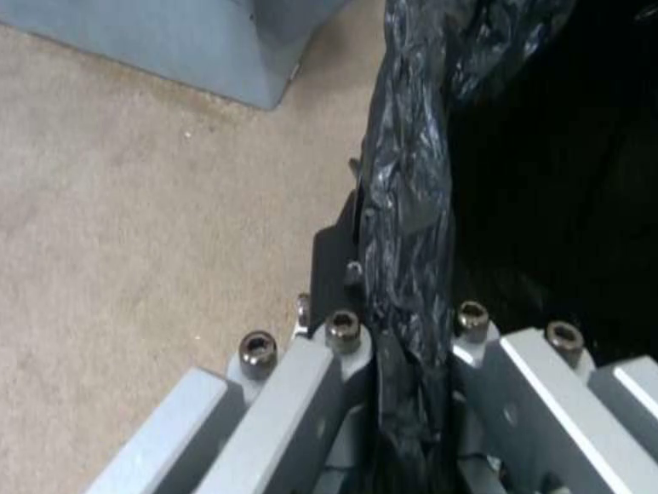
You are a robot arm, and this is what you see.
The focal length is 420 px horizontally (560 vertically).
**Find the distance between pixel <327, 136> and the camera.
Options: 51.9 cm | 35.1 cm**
51.9 cm

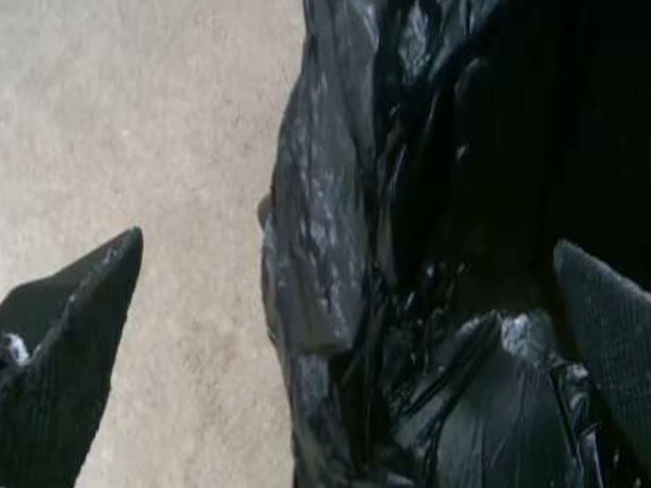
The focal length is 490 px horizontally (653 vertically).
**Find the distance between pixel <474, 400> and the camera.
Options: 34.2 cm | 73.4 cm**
34.2 cm

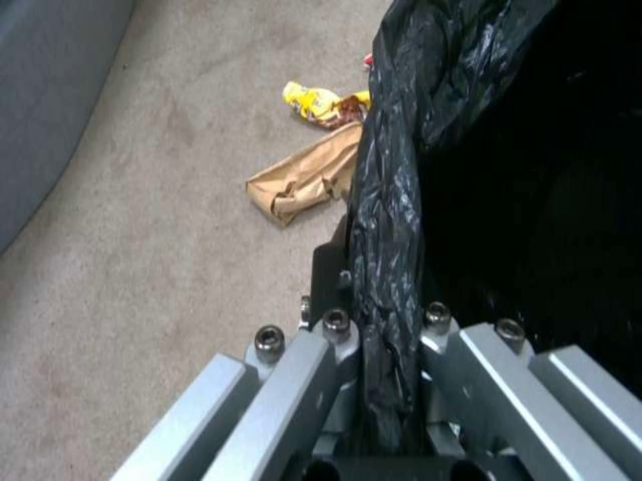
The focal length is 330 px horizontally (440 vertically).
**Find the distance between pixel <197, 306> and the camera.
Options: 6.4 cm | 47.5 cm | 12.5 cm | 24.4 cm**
47.5 cm

